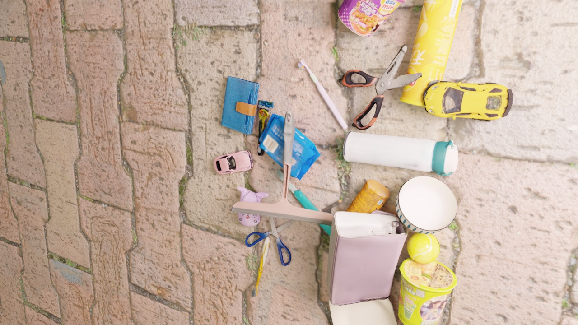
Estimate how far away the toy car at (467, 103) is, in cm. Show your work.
Edge pixels: (423, 99), (512, 103)
Real span ≈ 16.4 cm
Span in the image = √((512 − 423)² + (103 − 99)²) = 89 px
Focal length ≈ 410 px
Depth = focal length × real span ÷ span in the image = 410 × 16.4 ÷ 89 = 75.6 cm
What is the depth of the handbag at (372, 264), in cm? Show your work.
Edge pixels: (360, 212), (360, 302)
Real span ≈ 19.2 cm
Span in the image = 302 − 212 = 90 px
Depth = focal length × real span ÷ span in the image = 410 × 19.2 ÷ 90 = 87.5 cm
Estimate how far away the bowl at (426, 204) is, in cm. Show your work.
Edge pixels: (395, 204), (457, 204)
Real span ≈ 12.6 cm
Span in the image = 457 − 395 = 62 px
Depth = focal length × real span ÷ span in the image = 410 × 12.6 ÷ 62 = 83.3 cm
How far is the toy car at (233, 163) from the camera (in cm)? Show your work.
Edge pixels: (214, 166), (252, 159)
Real span ≈ 10.3 cm
Span in the image = √((252 − 214)² + (166 − 159)²) = 39 px
Depth = focal length × real span ÷ span in the image = 410 × 10.3 ÷ 39 = 108.3 cm
